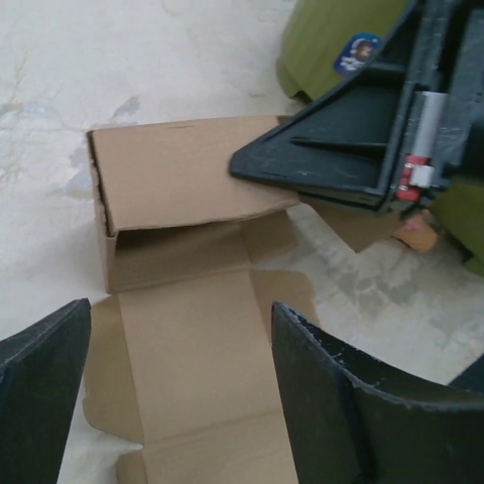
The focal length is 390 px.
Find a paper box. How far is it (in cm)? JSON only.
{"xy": [179, 373], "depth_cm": 26.2}
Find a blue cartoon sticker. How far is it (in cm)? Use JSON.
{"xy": [363, 44], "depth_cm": 31.3}
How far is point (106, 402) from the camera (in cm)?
24.3
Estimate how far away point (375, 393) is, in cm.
6.7
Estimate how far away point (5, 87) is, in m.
0.311
